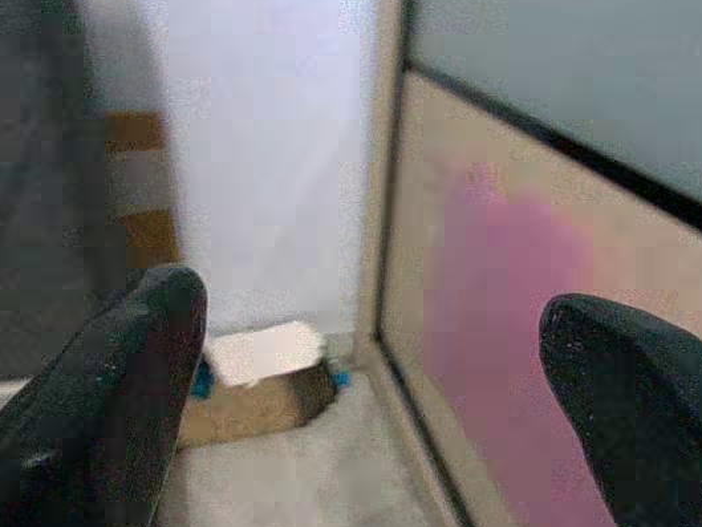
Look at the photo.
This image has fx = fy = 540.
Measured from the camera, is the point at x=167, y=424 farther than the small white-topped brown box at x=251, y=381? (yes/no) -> no
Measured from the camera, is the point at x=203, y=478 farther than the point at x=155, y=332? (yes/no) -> yes
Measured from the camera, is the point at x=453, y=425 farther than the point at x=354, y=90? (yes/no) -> no
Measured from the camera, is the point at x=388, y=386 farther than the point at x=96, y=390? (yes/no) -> yes
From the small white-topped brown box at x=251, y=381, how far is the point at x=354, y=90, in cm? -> 58.1
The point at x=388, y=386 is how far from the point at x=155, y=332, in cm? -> 100.1
